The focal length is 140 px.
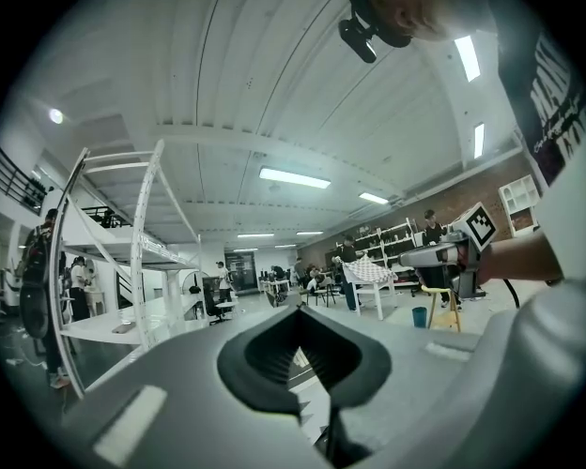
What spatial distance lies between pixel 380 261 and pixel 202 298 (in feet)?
15.81

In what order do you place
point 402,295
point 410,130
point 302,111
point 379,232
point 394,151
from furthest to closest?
point 379,232, point 402,295, point 394,151, point 410,130, point 302,111

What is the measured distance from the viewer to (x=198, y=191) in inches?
98.02

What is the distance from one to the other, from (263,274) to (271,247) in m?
1.11

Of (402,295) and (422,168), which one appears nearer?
(422,168)

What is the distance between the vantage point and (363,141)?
1.82m

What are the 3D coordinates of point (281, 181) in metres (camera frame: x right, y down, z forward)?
(-0.236, -1.054, 2.690)

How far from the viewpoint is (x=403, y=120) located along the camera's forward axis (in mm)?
1357

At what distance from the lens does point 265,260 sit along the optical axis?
540.8cm

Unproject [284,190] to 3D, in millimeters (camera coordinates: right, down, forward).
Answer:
(-200, -972, 3048)

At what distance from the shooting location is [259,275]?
17.117ft

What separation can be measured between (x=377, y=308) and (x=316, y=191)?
3.04 metres

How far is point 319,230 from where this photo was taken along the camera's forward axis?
5.65 meters

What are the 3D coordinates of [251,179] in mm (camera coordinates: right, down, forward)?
(-785, -1030, 2492)

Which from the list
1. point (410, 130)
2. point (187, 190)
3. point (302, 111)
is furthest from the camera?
point (187, 190)

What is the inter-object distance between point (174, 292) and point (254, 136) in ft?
8.39

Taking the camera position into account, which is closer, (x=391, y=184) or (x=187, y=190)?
(x=187, y=190)

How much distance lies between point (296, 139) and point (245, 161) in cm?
85.6

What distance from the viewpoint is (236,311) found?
13.312 ft

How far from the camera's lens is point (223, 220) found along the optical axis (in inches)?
161.30

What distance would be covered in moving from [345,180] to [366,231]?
96.21 inches

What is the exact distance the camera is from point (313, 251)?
17.984 ft

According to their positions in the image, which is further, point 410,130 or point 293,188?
point 293,188
